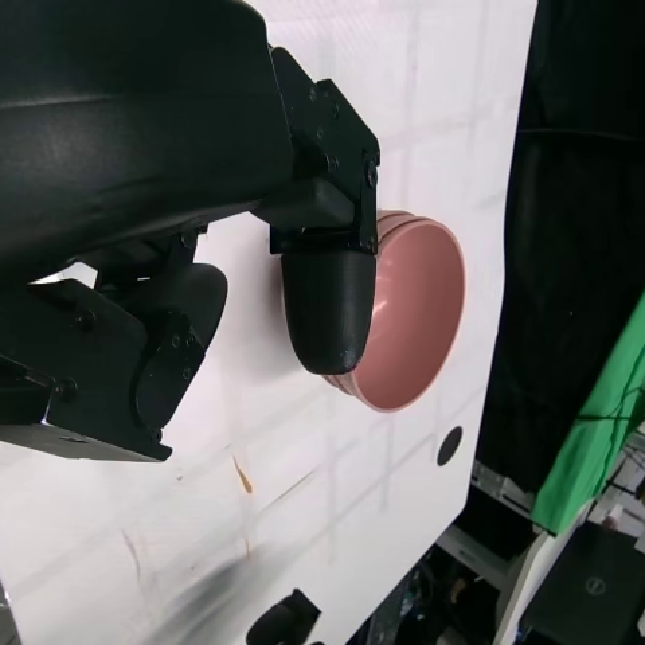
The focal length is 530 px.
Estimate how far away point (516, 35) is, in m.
0.452
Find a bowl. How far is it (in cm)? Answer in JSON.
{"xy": [419, 296], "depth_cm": 39.0}
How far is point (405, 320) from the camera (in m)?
0.396
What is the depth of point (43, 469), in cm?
27.3
